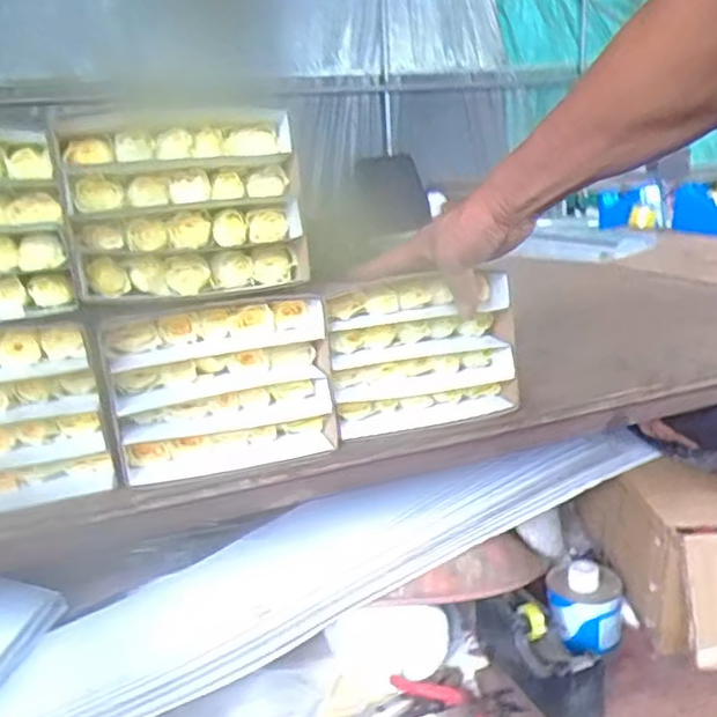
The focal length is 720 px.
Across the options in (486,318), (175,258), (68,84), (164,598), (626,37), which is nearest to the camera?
(626,37)

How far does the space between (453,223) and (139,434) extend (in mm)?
305

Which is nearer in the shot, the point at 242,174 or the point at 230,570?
the point at 242,174

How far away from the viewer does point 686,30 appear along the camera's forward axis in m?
0.39

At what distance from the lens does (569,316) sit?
3.238 ft

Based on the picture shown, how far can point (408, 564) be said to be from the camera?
2.862 ft

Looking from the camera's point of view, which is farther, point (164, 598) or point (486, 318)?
point (164, 598)

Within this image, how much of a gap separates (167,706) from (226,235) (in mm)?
546

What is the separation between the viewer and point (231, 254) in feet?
1.89

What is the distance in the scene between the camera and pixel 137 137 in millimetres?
566

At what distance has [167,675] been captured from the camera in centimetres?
79.9

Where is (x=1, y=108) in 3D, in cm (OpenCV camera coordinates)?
(-114.5, -80.4, 229.6)

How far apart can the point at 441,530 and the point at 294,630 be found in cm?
21.3

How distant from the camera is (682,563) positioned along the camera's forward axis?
838 mm

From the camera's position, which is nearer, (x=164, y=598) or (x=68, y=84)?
(x=164, y=598)

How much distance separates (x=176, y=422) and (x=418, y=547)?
409 millimetres

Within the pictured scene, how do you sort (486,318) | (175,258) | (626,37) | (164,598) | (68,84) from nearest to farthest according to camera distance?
1. (626,37)
2. (175,258)
3. (486,318)
4. (164,598)
5. (68,84)

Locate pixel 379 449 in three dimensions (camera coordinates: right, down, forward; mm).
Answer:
(18, 78, 617)

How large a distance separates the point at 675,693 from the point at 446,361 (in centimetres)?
53.9

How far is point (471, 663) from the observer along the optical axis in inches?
36.44

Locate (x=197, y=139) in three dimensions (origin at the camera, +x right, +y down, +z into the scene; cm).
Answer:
(-12.7, -17.3, 56.4)

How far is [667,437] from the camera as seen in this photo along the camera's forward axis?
939 mm

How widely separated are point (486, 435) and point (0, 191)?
444mm
